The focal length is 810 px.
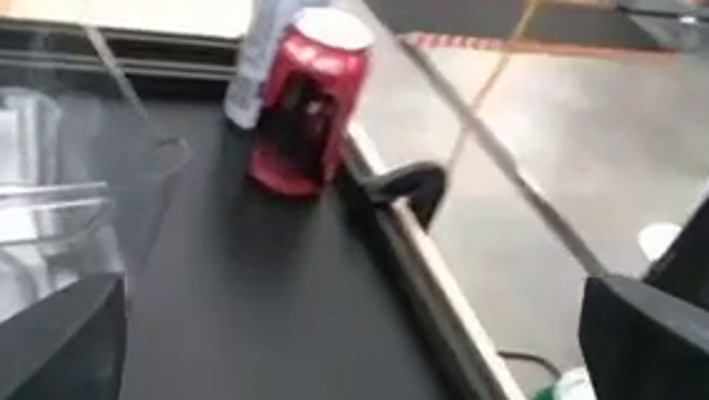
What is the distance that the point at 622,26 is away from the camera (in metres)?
3.80

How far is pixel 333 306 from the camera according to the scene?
512 mm

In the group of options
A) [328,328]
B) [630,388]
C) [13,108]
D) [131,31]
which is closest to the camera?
[630,388]

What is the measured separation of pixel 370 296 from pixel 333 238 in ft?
0.18

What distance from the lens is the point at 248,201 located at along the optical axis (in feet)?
1.85

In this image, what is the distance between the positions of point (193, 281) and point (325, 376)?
99 mm

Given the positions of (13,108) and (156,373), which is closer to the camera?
(156,373)

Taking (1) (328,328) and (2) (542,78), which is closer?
(1) (328,328)

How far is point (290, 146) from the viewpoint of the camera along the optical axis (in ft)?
1.83

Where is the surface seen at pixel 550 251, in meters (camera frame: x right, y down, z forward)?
(0.506, 0.132, 2.178)

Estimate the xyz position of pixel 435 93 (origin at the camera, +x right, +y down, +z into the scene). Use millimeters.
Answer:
(263, -355, 2714)

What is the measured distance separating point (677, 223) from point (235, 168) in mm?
2183

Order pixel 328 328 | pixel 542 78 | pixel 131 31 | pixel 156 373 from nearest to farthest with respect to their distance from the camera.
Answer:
pixel 156 373, pixel 328 328, pixel 131 31, pixel 542 78

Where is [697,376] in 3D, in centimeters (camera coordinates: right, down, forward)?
(3.4, 1.7, 8.4)

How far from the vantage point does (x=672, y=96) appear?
3.32 meters

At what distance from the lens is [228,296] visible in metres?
0.49

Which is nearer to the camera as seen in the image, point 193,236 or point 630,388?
point 630,388

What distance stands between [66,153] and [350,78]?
201 mm

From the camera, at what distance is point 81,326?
87 mm

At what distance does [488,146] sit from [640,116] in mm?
874

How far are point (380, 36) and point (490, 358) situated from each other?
253.8cm

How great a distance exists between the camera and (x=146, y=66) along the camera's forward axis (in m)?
0.64

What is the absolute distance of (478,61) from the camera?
301.6 cm
